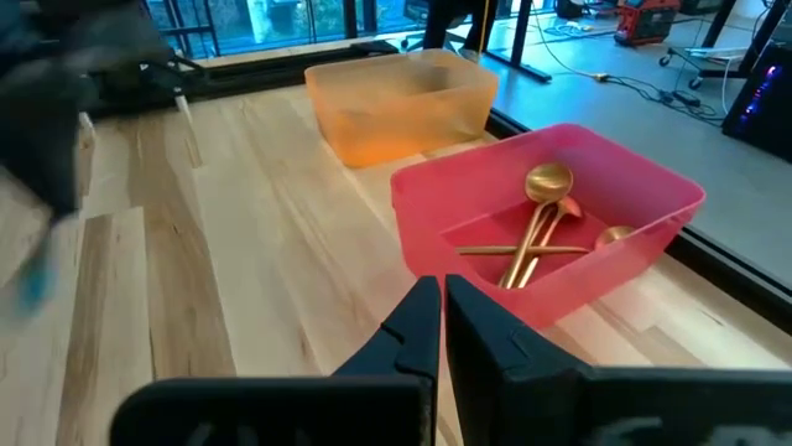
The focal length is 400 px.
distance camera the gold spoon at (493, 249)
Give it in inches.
approx. 11.8 in

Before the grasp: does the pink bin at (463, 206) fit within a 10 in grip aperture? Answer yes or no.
yes

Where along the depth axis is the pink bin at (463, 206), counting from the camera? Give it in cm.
approx. 33.8 cm

